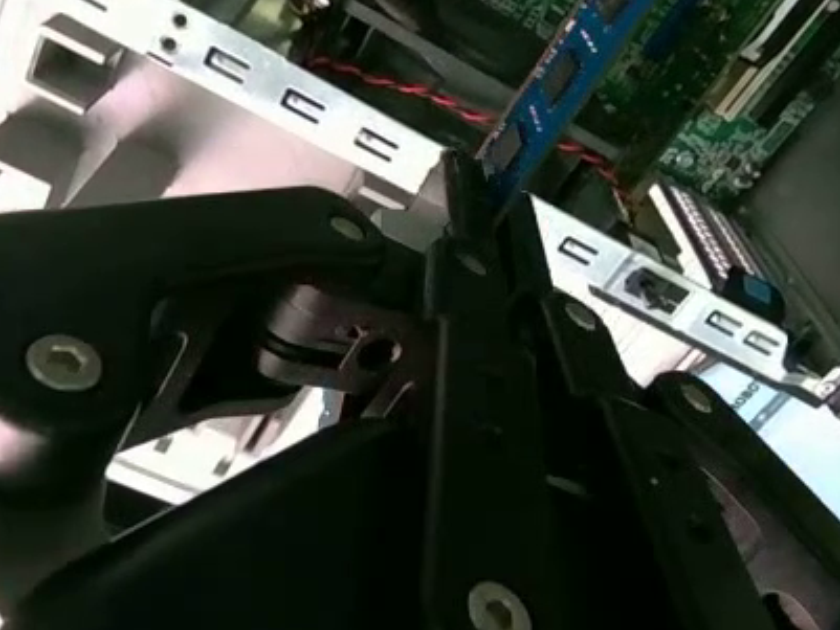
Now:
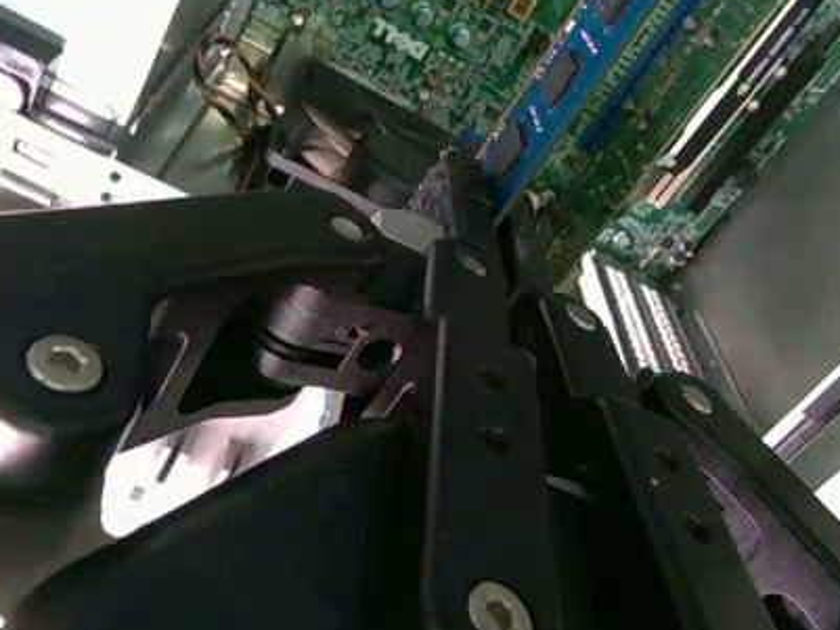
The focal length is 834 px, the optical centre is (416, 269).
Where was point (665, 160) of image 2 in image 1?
[749, 50]
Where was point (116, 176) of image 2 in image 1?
[181, 20]
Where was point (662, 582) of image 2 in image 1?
on the gripper
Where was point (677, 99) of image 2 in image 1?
out of view
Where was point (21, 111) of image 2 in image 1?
out of view
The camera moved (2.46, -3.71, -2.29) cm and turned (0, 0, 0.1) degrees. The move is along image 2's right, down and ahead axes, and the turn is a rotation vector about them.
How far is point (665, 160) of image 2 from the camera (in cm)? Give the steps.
In image 1: (749, 50)
Lens distortion: small
Without the rotation = (749, 50) rotated by (0, 0, -0.1) degrees = (749, 49)
Shift in y = 49 - 160 = -111 px
Pixels from centre = 49 - 269 = -220 px
Depth = (focal length * move down - pixels from centre * move ahead) / shift = (834 * (-3.71) - (-220) * (-2.29)) / (-111) = (-3094.14 - 503.8) / (-111) = -3597.94 / (-111) = 32.4 cm
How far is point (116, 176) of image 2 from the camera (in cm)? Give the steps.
In image 1: (181, 20)
Lens distortion: small
Without the rotation = (181, 20) rotated by (0, 0, -0.1) degrees = (181, 20)
Shift in y = 20 - 176 = -156 px
Pixels from centre = 20 - 269 = -249 px
Depth = (focal length * move down - pixels from centre * move ahead) / shift = (834 * (-3.71) - (-249) * (-2.29)) / (-156) = (-3094.14 - 570.21) / (-156) = -3664.35 / (-156) = 23.5 cm
